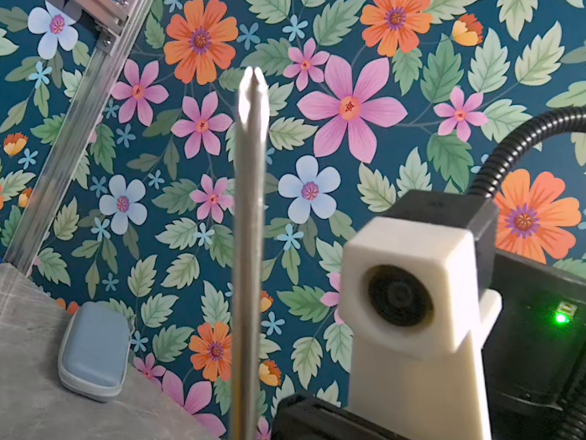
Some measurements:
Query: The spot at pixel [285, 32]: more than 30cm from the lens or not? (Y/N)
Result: Y.
